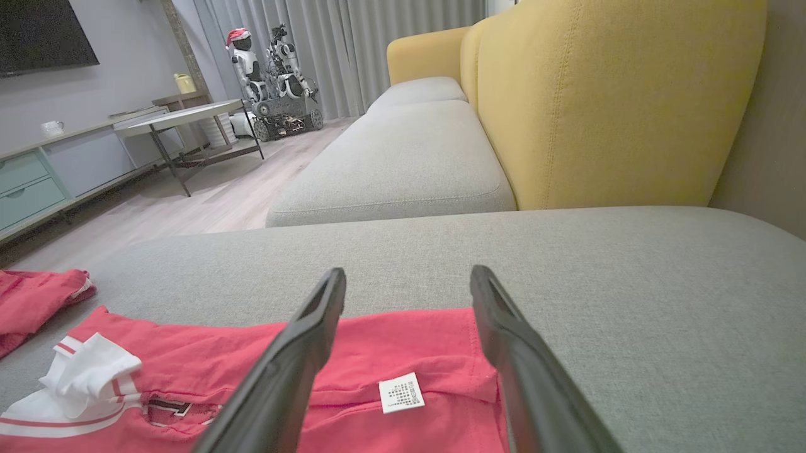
Q1. Depth-wise, the red garment at (390, 345) or the white care label: which comes first?
a. the white care label
b. the red garment
A1. a. the white care label

Q2. Tell me the width of the white care label in the real world.
a. 8.3 cm
b. 4.7 cm
c. 2.6 cm
d. 1.5 cm
A2. c. 2.6 cm

Q3. Which is more close to camera, the yellow backrest at (617, 77) or the grey cushion at (410, 165)?
a. the yellow backrest
b. the grey cushion
A3. a. the yellow backrest

